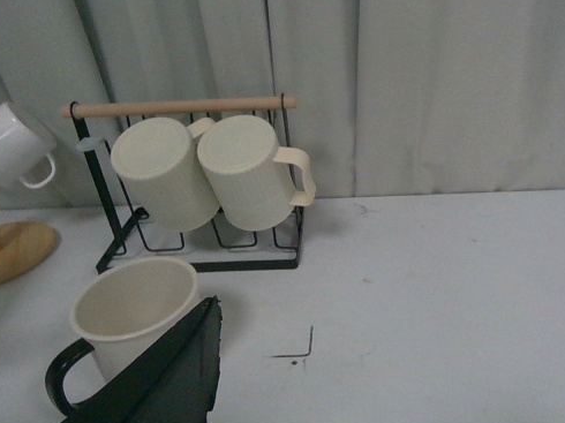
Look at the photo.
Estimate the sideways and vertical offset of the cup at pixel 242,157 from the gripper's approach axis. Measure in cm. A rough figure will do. Left by 11 centimeters / down by 11 centimeters
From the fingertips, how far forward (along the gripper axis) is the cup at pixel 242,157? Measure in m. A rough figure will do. 0.30 meters
